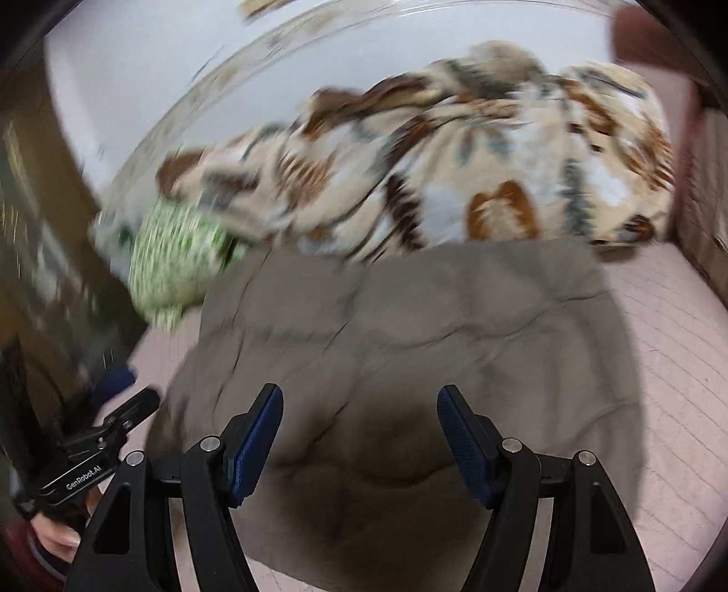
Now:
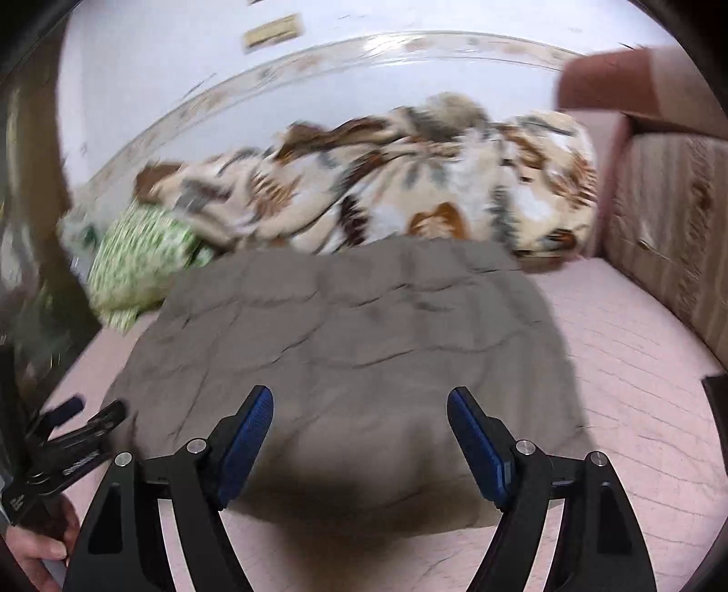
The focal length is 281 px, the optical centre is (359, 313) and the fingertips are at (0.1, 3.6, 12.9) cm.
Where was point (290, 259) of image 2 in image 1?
[316, 273]
